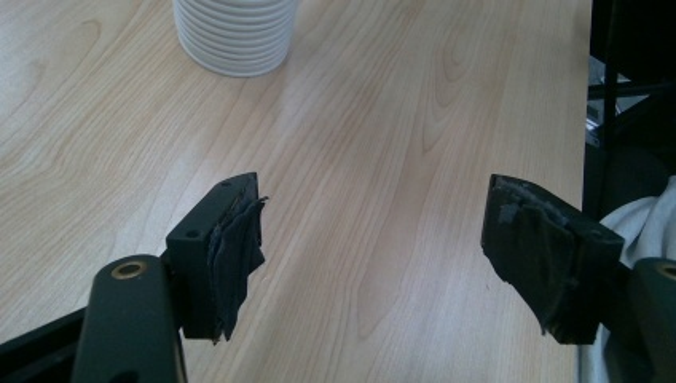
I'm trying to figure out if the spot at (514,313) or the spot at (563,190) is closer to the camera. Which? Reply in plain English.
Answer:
The nearer one is the spot at (514,313).
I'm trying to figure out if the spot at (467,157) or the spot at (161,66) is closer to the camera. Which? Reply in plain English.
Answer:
The nearer one is the spot at (161,66).
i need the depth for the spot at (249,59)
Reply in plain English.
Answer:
About 211 mm from the camera.
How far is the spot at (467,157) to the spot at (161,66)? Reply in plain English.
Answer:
approx 209 mm
